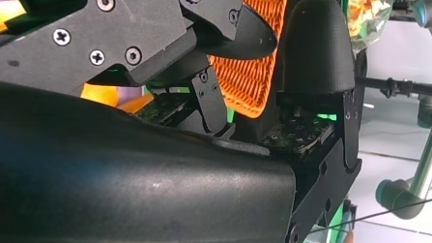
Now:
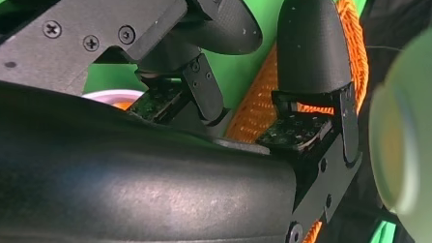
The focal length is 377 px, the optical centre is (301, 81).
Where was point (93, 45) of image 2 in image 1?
on the gripper
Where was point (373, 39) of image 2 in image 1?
out of view
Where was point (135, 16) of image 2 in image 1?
moved
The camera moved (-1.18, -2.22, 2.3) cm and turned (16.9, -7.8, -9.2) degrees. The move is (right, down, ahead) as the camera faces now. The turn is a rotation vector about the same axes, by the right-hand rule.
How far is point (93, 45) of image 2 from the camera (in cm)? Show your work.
Match in image 1: it moves with the camera, so can't triangulate
Depth by eye ≈ 8.9 cm
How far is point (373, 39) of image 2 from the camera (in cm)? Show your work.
Match in image 1: out of view, so can't triangulate
Depth by eye ≈ 115.0 cm
